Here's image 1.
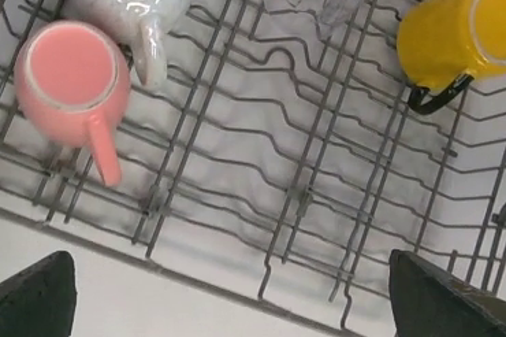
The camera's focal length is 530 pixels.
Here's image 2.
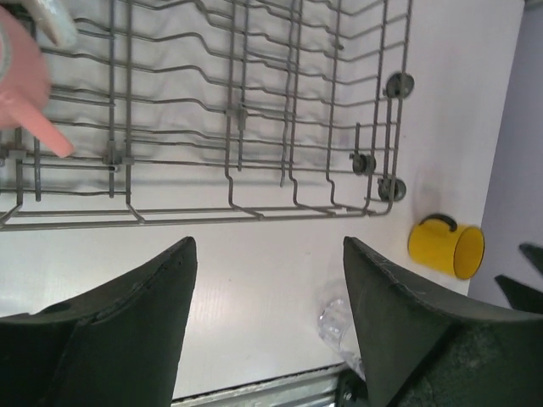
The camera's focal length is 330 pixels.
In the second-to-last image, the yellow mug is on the right.
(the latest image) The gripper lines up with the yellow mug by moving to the right.
